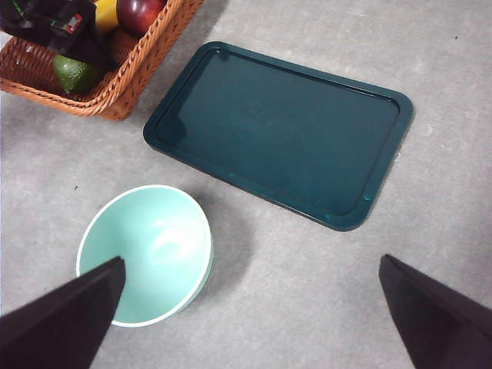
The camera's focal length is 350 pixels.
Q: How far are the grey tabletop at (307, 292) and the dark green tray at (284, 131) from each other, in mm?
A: Straight line: 168 mm.
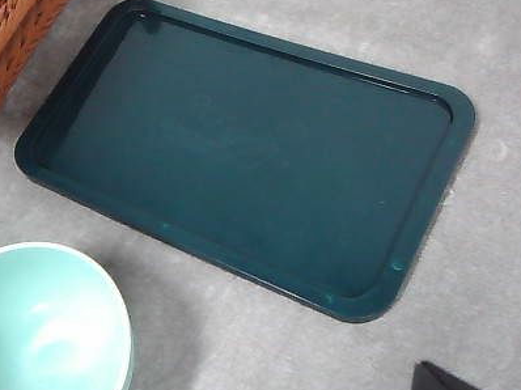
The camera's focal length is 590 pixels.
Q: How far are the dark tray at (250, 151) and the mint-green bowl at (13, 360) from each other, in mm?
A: Straight line: 192 mm.
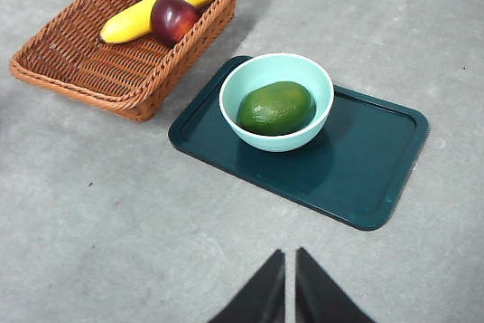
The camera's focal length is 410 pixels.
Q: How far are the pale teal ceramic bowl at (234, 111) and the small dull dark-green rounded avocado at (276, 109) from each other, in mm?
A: Straight line: 46 mm.
